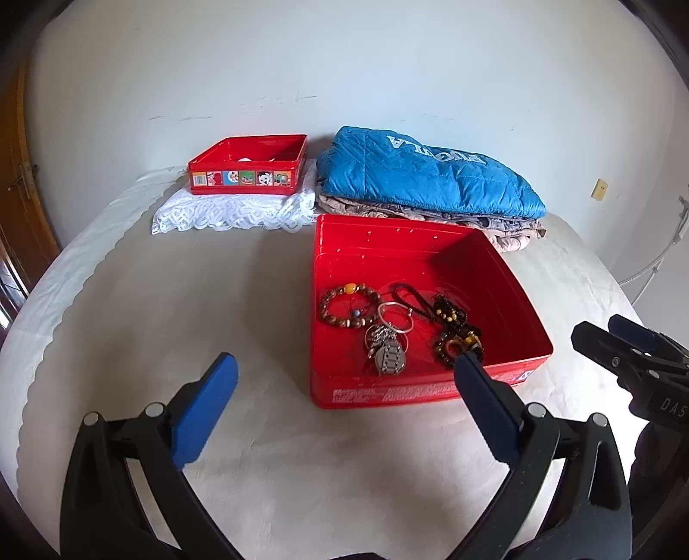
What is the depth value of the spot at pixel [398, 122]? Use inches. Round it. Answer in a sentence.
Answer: The range from the camera to the spot at pixel [398, 122] is 23 in.
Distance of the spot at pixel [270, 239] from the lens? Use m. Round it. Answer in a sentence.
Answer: The estimated depth of the spot at pixel [270, 239] from the camera is 0.40 m.
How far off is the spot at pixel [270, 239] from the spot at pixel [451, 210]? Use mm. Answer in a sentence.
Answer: The 3D distance between the spot at pixel [451, 210] and the spot at pixel [270, 239] comes to 316 mm.
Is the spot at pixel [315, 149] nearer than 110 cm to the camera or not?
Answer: Yes
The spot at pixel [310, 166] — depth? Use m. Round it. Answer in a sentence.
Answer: From the lens, the spot at pixel [310, 166] is about 0.56 m away.
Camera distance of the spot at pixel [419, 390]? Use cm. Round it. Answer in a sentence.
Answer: The spot at pixel [419, 390] sits 21 cm from the camera.
